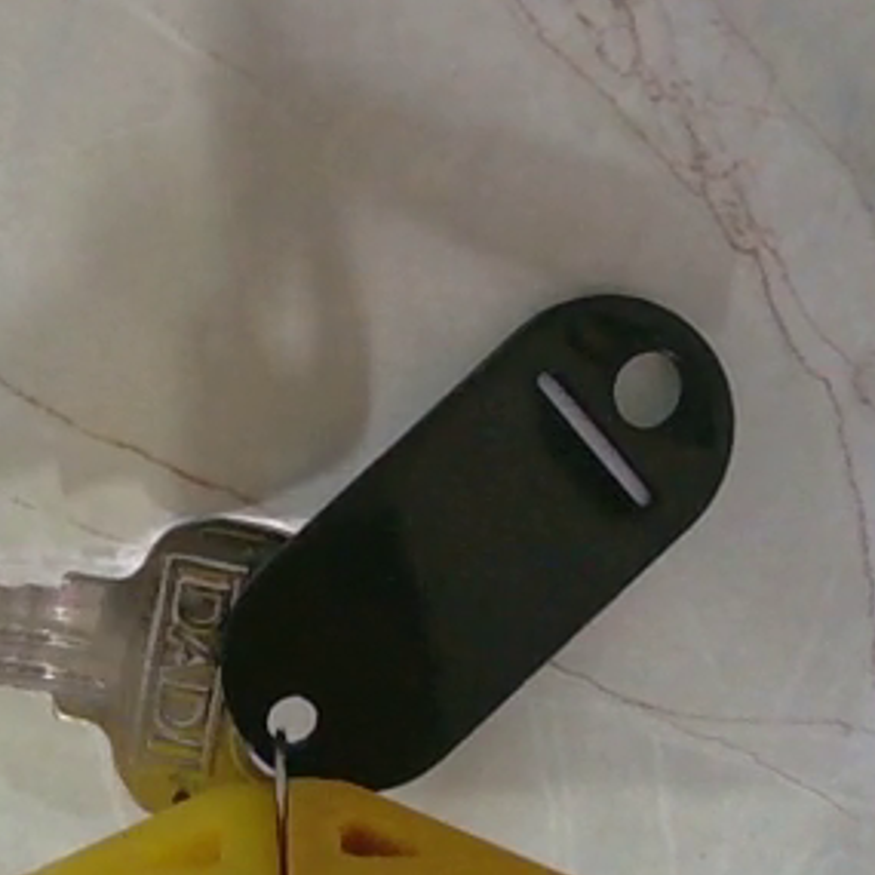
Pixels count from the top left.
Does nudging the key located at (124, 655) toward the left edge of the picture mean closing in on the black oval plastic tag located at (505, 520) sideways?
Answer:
No.
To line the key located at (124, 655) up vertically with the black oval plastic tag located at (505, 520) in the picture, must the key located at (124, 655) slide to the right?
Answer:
Yes.
